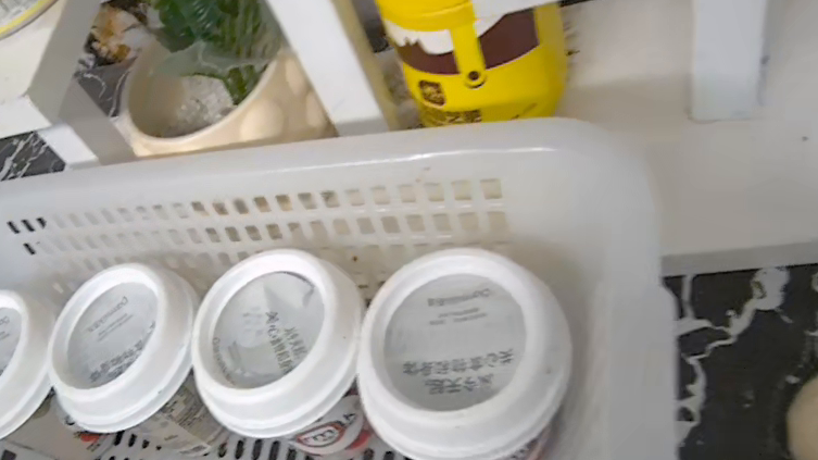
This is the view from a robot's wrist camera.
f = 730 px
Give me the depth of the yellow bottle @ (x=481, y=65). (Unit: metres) 0.312
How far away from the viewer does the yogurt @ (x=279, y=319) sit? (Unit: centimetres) 28.7
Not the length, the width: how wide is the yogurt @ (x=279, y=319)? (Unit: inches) 2.6
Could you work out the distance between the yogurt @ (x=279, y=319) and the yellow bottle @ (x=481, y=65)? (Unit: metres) 0.135
